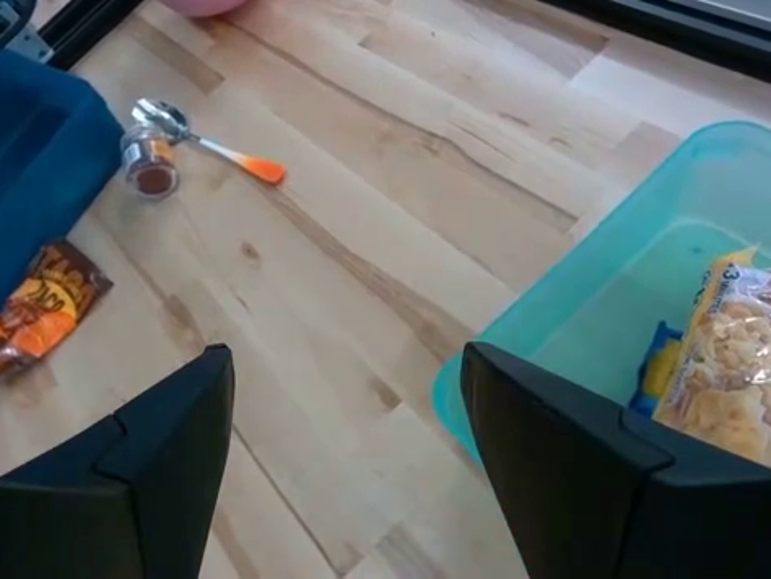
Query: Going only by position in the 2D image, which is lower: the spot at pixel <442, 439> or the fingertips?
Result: The spot at pixel <442, 439>
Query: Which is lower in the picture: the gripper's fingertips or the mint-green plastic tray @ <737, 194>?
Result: The gripper's fingertips
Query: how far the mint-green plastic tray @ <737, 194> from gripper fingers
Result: About 25.6 cm
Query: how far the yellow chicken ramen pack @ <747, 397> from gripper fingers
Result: About 15.8 cm
